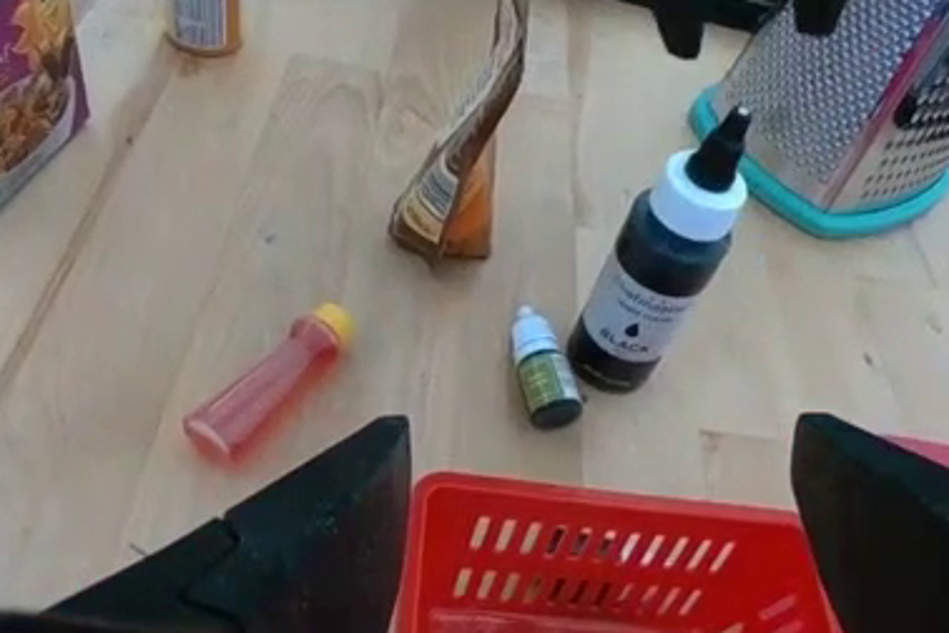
If a scanner read this picture from top to bottom, which of the dark bottle @ (671, 249) or the grater would get scanned last?
[A] the grater
[B] the dark bottle
B
In standard image pixel coordinates, would the check x(the grater) > x(the dark bottle @ (671, 249)) pass?
[A] yes
[B] no
A
Reading the image from its right edge, does the grater come later than the dark bottle @ (671, 249)?
[A] yes
[B] no
B
If a printer prints this photo starting from its bottom edge, which of the grater or the dark bottle @ (671, 249) gets printed first?
[A] the grater
[B] the dark bottle
B
